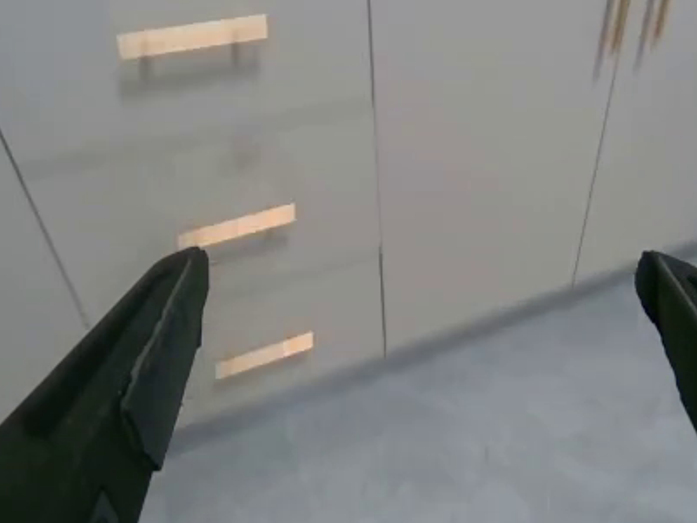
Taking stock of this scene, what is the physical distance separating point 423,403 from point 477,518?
0.712 ft

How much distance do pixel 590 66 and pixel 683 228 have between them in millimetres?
571

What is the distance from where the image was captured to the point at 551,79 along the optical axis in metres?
0.846

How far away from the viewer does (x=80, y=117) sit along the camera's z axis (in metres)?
0.611

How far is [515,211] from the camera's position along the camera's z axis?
96.4cm

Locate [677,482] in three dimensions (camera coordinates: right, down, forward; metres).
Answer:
(0.517, 0.347, 0.842)

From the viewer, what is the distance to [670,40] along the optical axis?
90.2 cm

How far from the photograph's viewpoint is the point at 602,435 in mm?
904

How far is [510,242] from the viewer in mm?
1005

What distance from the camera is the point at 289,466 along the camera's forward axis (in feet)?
2.905

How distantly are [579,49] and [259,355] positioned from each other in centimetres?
67.4

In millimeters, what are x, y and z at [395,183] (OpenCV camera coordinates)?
(70, -113, 824)

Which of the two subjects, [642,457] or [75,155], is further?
[642,457]

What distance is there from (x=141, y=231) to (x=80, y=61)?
0.672ft

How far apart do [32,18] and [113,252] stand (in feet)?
0.877

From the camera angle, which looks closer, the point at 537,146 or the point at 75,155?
the point at 75,155

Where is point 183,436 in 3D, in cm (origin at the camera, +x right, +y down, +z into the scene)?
(-26.9, 28.9, 93.8)

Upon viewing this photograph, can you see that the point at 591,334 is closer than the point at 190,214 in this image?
No

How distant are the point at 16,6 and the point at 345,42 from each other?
331 millimetres

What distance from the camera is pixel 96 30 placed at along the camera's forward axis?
1.884ft

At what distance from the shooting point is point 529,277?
1.082m
